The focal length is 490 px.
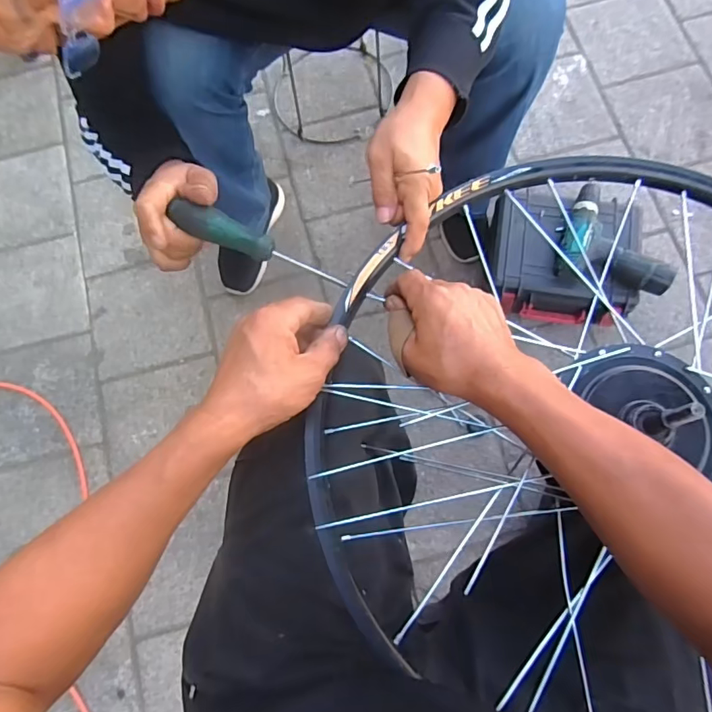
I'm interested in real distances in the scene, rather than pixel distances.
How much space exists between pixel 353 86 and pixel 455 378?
106.3cm

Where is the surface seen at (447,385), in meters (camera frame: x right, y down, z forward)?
(0.073, 0.024, 0.385)

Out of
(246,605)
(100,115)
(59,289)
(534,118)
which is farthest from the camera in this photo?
(534,118)

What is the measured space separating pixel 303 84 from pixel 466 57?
0.834 metres

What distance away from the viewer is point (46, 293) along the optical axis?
1.052 meters

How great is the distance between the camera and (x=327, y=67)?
123.6 cm

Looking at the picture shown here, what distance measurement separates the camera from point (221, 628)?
435mm

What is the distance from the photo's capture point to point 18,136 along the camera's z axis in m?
1.213

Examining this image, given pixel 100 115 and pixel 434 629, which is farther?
pixel 100 115

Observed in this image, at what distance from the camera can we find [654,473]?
0.955 feet

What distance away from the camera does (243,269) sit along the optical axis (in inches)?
39.28

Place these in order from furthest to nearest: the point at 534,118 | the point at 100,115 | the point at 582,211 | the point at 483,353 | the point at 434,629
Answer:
the point at 534,118 → the point at 582,211 → the point at 100,115 → the point at 434,629 → the point at 483,353

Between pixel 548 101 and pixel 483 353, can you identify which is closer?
pixel 483 353

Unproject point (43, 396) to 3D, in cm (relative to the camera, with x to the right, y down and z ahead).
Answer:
(-61.1, 8.3, 96.9)

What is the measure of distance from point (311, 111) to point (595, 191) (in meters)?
0.680

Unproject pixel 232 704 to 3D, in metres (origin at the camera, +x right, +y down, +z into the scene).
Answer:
(-0.107, 0.302, 0.404)

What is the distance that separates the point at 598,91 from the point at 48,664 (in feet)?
4.703

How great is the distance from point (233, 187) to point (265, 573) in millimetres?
659

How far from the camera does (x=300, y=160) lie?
3.740ft

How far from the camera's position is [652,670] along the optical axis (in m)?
0.400

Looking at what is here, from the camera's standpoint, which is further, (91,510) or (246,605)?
(246,605)

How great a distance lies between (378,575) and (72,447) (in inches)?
28.88

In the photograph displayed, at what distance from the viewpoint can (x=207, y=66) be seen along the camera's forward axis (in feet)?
2.102
